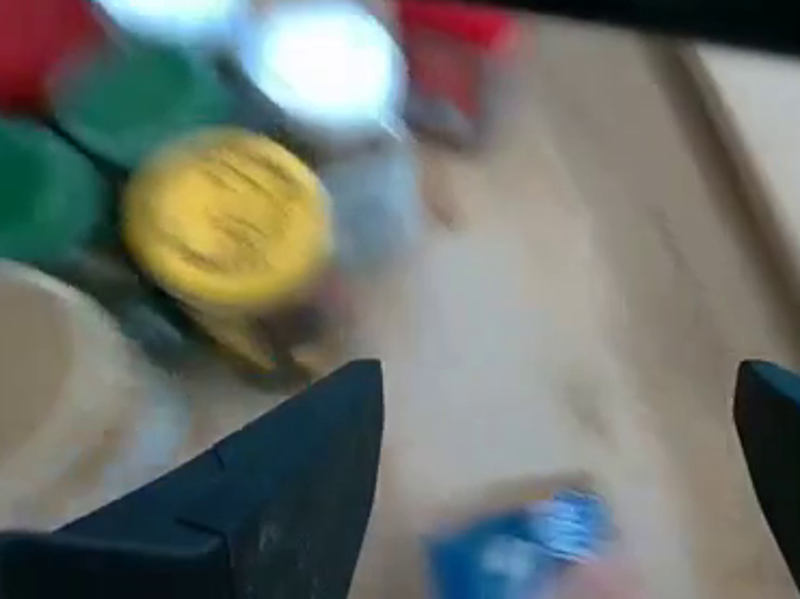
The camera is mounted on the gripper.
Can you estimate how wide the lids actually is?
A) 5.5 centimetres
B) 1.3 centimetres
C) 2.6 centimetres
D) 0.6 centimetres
A
